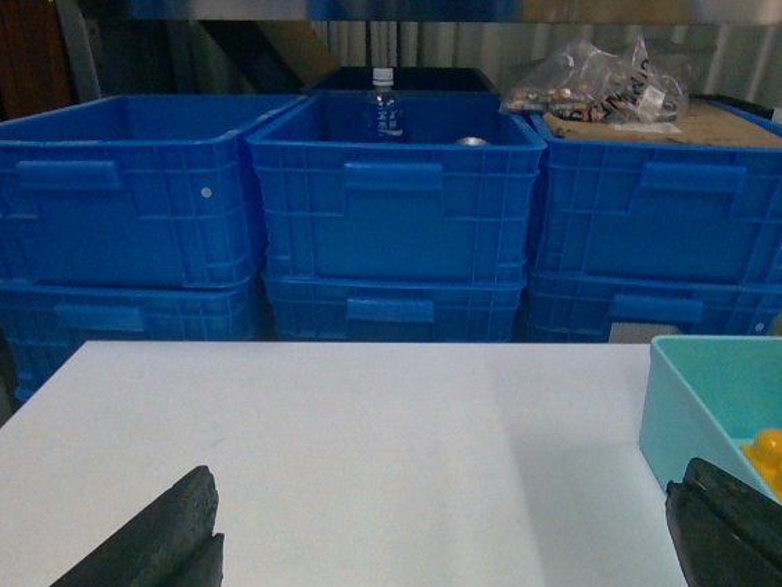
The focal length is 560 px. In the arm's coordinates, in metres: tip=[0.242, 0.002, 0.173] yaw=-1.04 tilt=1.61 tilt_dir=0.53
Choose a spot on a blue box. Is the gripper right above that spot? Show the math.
Blue box: at (693, 403)
Spot straight below the gripper: below the image
Gap right in the image ≈ 0.187 m
Gap up in the image ≈ 0.232 m
Image right, in the arm's axes = (cos(yaw), sin(yaw)) = (cos(-1.04), sin(-1.04)) = (0.506, -0.862)
Image up, in the arm's axes = (-sin(yaw), cos(yaw)) = (0.862, 0.506)
Move = gap right * image right + gap up * image up = 0.187 * (0.506, -0.862) + 0.232 * (0.862, 0.506) = (0.295, -0.044) m
Target = tip + move = (0.242, 0.002) + (0.295, -0.044) = (0.537, -0.042) m
Length of the move = sqrt(0.295^2 + (-0.044)^2) = 0.298 m
Lined up (within 0.02 m)? 0.298 >= 0.02, so no
